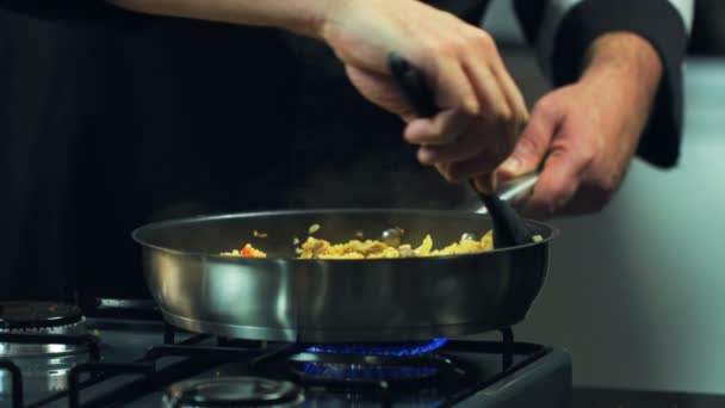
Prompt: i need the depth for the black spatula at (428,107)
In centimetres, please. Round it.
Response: 117 centimetres

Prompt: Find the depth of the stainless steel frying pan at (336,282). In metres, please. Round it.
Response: 1.10 metres

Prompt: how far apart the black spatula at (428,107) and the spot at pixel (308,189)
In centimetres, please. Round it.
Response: 59 centimetres

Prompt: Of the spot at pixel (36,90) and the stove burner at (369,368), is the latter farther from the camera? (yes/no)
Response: No

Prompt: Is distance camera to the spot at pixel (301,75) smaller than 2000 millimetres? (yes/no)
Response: Yes

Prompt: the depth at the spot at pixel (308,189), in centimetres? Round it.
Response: 175 centimetres

